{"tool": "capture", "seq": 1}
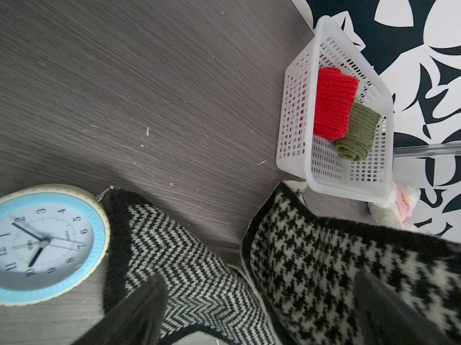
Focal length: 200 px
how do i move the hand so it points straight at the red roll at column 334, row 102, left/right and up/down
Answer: Right by 15.0 cm, then up by 2.8 cm.
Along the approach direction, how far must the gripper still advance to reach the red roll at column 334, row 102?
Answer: Around 33.9 cm.
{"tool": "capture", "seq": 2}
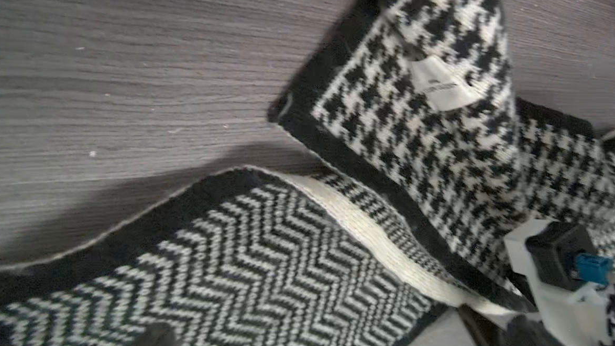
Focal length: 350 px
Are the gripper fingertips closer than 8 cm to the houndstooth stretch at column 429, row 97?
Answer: No.
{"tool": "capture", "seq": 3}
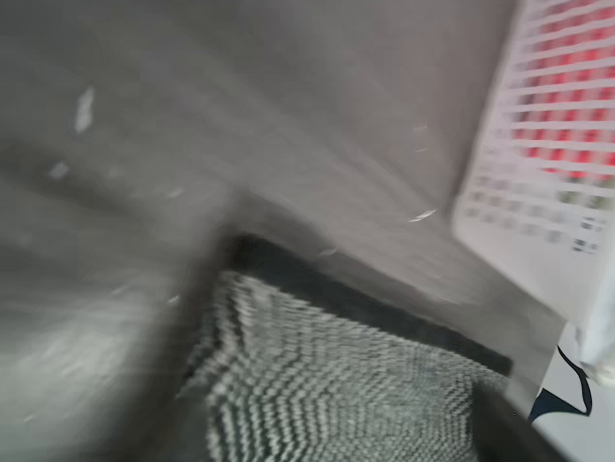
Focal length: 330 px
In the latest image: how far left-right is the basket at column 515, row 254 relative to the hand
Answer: Right by 11.2 cm.
